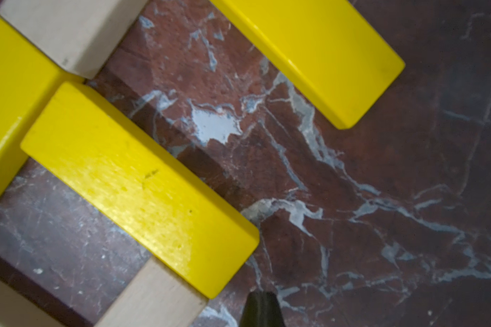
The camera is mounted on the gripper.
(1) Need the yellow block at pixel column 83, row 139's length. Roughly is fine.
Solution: About 9 cm
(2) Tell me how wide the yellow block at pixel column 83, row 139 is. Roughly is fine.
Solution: About 3 cm
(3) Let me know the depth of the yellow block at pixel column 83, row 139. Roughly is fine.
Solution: About 9 cm
